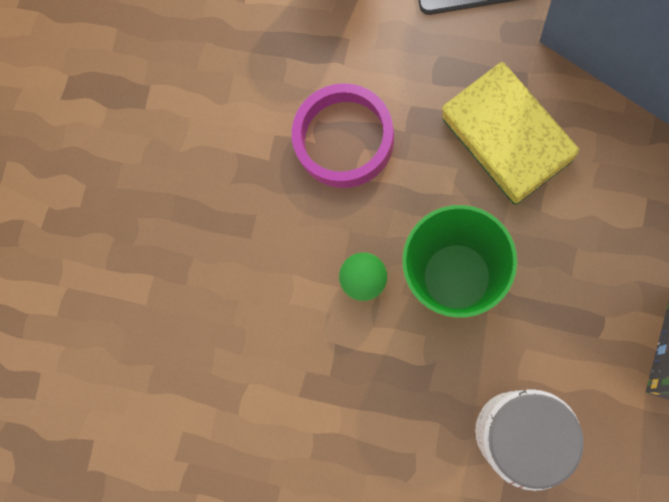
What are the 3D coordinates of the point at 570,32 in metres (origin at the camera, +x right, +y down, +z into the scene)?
(0.208, -0.192, 0.674)

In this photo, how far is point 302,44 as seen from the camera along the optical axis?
758mm

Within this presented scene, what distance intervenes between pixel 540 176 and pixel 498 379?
182mm

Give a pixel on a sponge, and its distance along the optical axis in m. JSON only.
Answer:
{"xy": [509, 132], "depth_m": 0.684}

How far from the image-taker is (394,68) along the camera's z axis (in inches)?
29.18

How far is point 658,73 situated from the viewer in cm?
63.6

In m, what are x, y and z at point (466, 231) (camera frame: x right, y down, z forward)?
(0.113, -0.017, 0.662)

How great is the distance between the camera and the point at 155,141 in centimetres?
75.8

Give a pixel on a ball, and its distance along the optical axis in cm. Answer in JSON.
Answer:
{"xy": [362, 276], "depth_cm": 66.5}

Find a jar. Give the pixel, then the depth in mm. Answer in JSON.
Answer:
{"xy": [530, 438], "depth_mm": 524}

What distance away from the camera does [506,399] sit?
548 mm

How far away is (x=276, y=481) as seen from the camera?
0.684 meters

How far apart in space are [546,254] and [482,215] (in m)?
0.106

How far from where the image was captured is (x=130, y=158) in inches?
29.85

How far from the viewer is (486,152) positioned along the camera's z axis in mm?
683

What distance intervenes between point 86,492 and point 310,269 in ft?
0.918

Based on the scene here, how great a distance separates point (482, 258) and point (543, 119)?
0.442 feet
